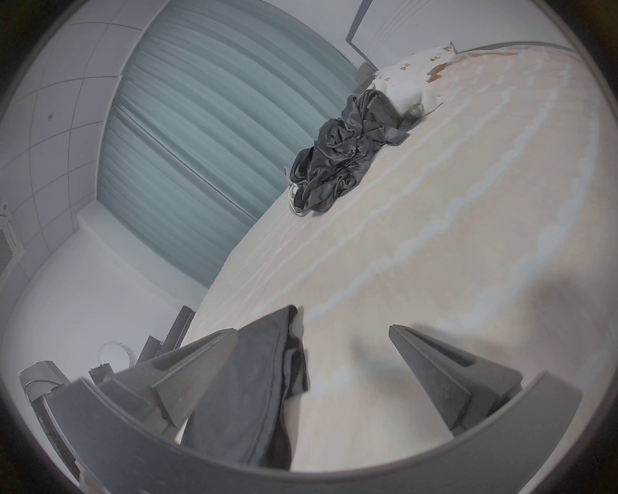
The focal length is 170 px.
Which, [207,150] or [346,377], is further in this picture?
[207,150]

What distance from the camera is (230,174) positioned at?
1.47 meters

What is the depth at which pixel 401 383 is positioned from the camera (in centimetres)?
7.5

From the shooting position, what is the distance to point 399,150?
0.25 metres

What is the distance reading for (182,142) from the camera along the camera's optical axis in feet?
4.05

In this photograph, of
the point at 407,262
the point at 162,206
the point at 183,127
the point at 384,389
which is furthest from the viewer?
the point at 162,206

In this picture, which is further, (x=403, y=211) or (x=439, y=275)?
(x=403, y=211)

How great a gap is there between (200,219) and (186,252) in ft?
2.16

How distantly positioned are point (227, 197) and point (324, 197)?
1613 millimetres

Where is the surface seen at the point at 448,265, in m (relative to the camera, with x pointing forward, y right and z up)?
(0.096, 0.098, -0.013)

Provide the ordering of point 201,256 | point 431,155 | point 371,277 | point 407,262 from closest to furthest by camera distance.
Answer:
point 407,262 < point 371,277 < point 431,155 < point 201,256

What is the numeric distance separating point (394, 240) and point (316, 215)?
0.23 metres

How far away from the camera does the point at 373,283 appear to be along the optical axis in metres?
0.14

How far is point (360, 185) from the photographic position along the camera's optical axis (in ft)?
0.93

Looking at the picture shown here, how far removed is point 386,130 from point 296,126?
1255 millimetres

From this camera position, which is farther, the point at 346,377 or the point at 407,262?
the point at 407,262

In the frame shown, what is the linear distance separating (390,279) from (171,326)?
2.85 metres

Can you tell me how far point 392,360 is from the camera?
8.9cm

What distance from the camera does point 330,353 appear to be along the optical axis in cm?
12.8

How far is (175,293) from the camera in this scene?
2051 millimetres

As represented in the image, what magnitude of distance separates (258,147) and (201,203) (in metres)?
0.90

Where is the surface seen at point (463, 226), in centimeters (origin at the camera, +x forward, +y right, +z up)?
(10.0, 11.9, 1.6)

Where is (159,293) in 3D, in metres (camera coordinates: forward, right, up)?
(1.887, -2.181, -0.665)
